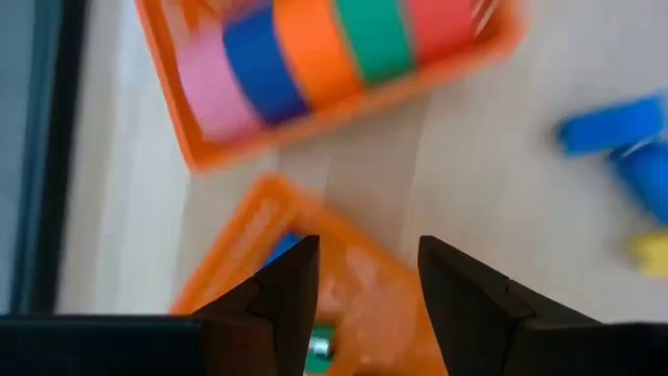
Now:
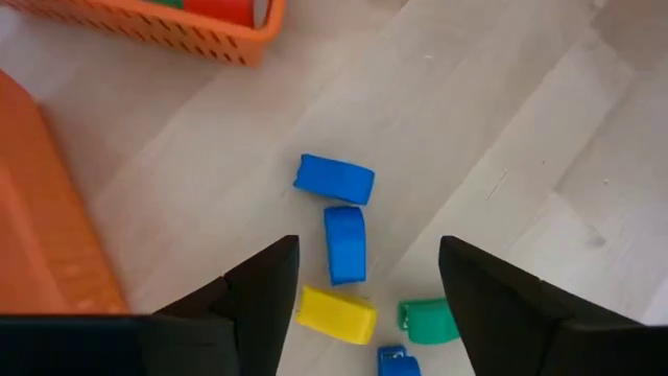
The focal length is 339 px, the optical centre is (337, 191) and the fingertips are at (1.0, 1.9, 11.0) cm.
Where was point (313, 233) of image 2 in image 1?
[607, 188]
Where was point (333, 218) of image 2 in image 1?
[632, 166]
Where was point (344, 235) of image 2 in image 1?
[651, 174]
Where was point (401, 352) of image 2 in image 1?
out of view
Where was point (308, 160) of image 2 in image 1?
[575, 124]
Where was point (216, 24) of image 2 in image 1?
[453, 64]
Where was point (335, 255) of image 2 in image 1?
[650, 196]
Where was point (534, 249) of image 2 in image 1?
out of view
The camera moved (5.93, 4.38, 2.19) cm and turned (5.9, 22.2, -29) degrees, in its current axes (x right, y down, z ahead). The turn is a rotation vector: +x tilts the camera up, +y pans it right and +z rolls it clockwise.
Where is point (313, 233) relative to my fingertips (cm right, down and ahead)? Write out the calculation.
Same point in image 1: (607, 188)
Lens distortion: small
With the camera's turn undone = (607, 188) rotated by (-5.9, -22.2, 29) degrees = (410, 300)
Shift in x = 410 − 313 = 97 px
Pixels from centre = 410 − 337 = 73 px
Depth = (focal length × move right − pixels from centre × move ahead) ÷ shift = (339 × 5.93 − 73 × 2.19) ÷ 97 = (2010.27 − 159.87) ÷ 97 = 1850.4 ÷ 97 = 19.1 cm
Right of the camera = (x − centre x) × depth ÷ focal length = (313 − 337) × 19.1 ÷ 339 = -1.4 cm
Down from the camera = (y − centre y) × depth ÷ focal length = (233 − 191) × 19.1 ÷ 339 = 2.4 cm
Offset = (right, down, depth) − fingertips = (-1.4, 2.4, 19.1) − (1.0, 1.9, 11.0) = (-2.4, 0.5, 8.1) cm
Would the fingertips close on that exact spot? no
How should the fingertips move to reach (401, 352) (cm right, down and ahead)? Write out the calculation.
Same point in image 1: out of view, so can't triangulate
Depth ≈ 17.8 cm
Right of the camera = (x − centre x) × depth ÷ focal length = (401 − 337) × 17.8 ÷ 339 = 3.4 cm
Down from the camera = (y − centre y) × depth ÷ focal length = (352 − 191) × 17.8 ÷ 339 = 8.5 cm
Offset = (right, down, depth) − fingertips = (3.4, 8.5, 17.8) − (1.0, 1.9, 11.0) = (2.4, 6.6, 6.8) cm
Would the fingertips close on that exact spot? no
